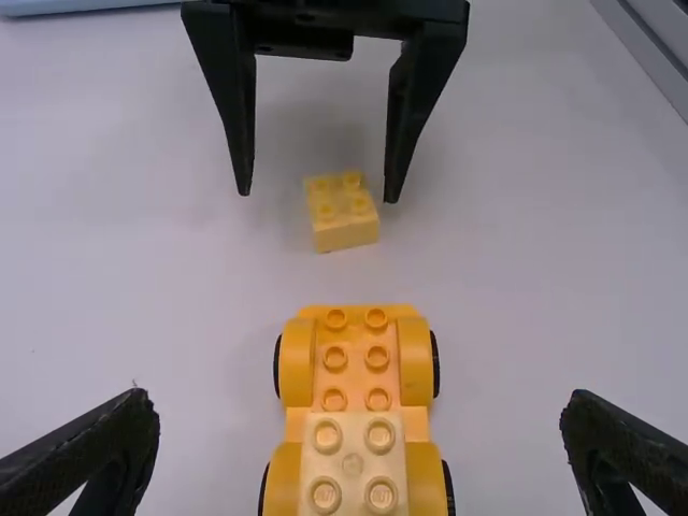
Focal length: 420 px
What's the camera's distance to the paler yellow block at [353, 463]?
Close to 12.2 centimetres.
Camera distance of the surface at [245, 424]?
Maybe 16.9 centimetres.
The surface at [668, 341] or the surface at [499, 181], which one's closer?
It's the surface at [668, 341].
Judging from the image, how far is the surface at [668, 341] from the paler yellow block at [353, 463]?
I get 15.0 centimetres.
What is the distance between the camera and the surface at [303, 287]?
Looks like 20.3 centimetres.
